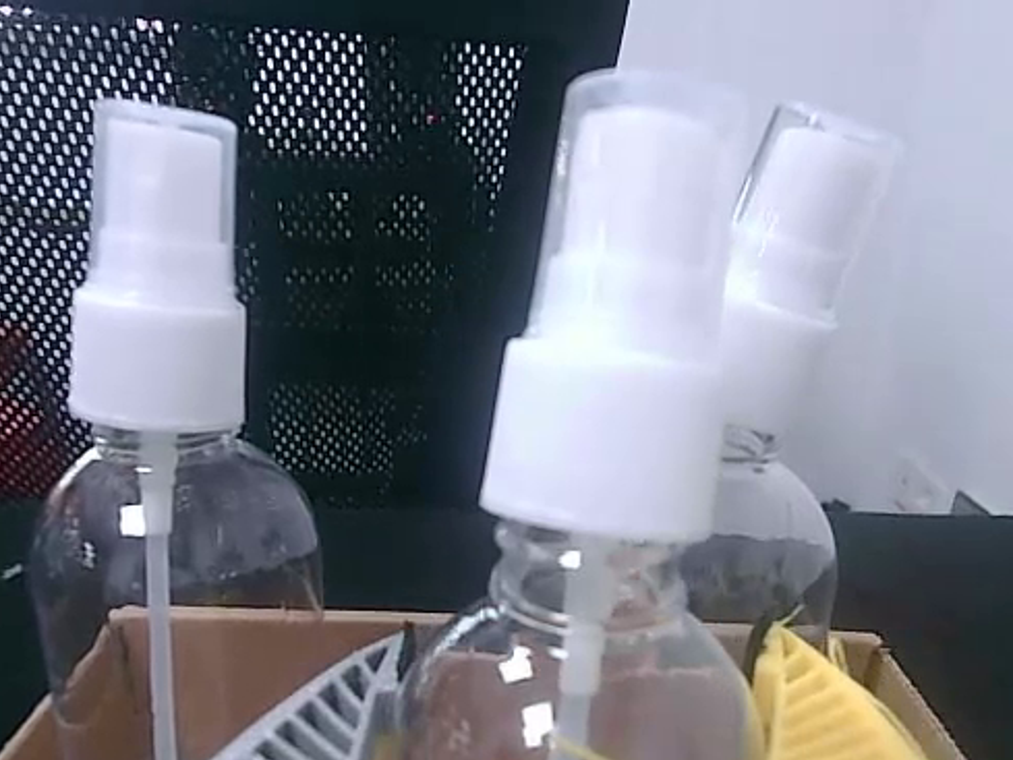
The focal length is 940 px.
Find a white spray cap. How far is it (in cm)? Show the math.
Pixel: (158, 315)
Opposite edges: (155, 432), (170, 109)
Size in pixels = sqrt((170 - 155)^2 + (432 - 109)^2) = 323 px
Physical size: about 4.0 cm
Distance from the camera = focal length * physical size / size in pixels = 940 * 4.0 / 323 = 11.6 cm
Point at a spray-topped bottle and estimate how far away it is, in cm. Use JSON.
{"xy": [790, 237], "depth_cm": 11.7}
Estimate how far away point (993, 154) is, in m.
1.277
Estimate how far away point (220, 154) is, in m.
0.123
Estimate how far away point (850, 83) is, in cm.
144.6
